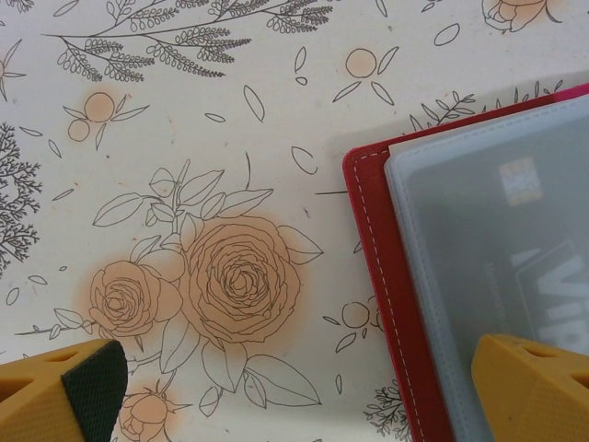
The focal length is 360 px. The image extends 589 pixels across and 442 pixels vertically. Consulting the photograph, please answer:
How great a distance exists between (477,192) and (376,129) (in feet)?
0.111

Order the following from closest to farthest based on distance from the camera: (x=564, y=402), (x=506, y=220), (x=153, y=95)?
1. (x=564, y=402)
2. (x=506, y=220)
3. (x=153, y=95)

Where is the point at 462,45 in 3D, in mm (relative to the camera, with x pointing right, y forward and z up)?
(50, 105, 51)

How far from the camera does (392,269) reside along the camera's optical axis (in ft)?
0.344

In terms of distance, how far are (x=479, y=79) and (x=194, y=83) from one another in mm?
88

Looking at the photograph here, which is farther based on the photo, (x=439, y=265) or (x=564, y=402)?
(x=439, y=265)

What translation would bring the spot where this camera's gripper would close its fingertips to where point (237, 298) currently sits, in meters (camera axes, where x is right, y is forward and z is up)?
(-0.019, 0.023, 0.010)

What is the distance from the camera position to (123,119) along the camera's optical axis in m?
0.124

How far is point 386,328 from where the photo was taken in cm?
10.7

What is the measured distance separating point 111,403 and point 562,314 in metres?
0.121

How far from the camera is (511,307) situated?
0.099m

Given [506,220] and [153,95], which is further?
[153,95]

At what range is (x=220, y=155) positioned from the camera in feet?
0.386

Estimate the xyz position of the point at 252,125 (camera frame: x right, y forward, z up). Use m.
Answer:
(-0.012, 0.116, 0.031)

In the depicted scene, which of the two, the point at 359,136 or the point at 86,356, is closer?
the point at 86,356

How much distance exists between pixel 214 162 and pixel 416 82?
0.219 feet

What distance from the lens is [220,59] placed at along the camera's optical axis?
118 millimetres

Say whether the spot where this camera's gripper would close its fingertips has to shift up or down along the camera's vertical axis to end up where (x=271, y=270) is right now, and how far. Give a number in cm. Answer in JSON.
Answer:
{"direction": "up", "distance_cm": 1.9}

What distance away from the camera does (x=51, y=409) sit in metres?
0.068

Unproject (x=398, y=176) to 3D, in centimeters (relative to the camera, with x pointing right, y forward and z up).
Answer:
(3.0, 10.1, 1.3)

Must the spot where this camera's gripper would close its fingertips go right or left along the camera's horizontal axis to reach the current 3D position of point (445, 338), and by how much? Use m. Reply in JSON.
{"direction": "right", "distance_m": 0.042}

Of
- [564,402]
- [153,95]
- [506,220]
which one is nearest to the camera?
[564,402]

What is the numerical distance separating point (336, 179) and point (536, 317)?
6.8 centimetres

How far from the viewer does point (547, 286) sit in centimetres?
9.8

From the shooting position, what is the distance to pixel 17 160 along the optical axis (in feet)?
0.431

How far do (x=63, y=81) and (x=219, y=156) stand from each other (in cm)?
6.5

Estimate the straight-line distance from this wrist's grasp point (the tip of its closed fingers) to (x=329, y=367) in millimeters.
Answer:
23
